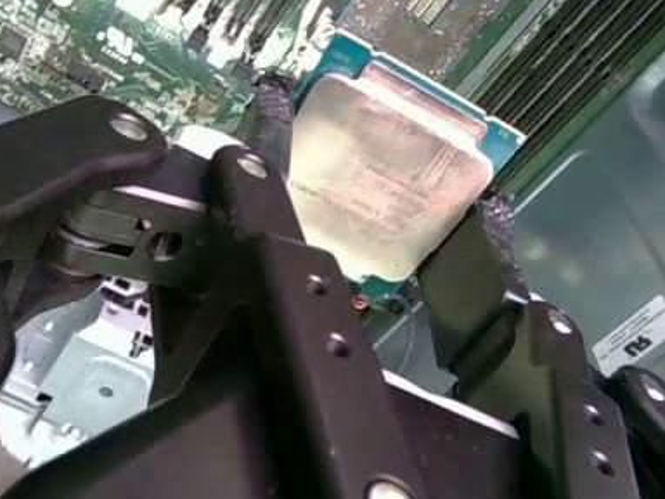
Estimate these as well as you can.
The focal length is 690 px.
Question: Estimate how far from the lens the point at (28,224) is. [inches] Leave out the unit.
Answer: 3.2

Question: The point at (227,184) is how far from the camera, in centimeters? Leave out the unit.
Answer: 10.3

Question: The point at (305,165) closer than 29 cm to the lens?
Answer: Yep.

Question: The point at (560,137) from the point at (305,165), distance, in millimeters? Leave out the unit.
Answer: 193

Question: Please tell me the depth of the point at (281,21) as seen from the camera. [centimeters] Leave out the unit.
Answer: 27.1

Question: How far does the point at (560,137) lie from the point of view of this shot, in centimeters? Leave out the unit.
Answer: 30.0

